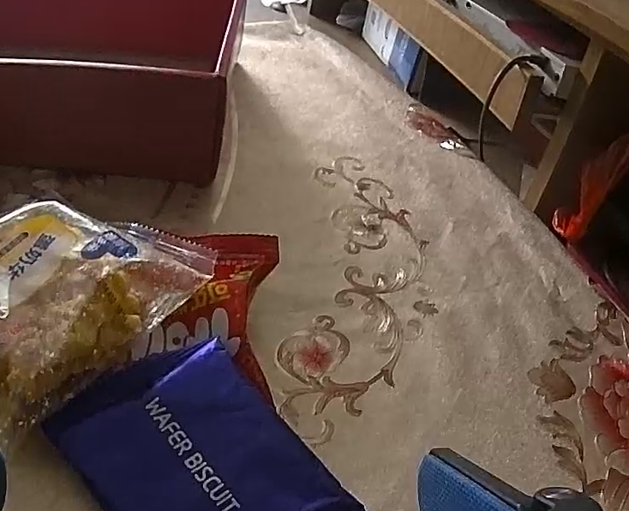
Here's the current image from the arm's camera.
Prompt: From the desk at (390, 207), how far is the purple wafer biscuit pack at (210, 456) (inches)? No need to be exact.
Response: Best guess: 8 inches.

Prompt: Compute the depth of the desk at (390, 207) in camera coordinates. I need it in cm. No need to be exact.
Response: Approximately 37 centimeters.

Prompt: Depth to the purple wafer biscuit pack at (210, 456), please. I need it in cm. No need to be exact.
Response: Approximately 21 centimeters.

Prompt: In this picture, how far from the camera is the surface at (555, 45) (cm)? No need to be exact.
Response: I'd estimate 54 centimeters.

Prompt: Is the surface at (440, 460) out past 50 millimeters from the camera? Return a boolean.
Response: True

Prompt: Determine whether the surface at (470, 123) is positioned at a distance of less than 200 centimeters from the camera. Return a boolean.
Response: True

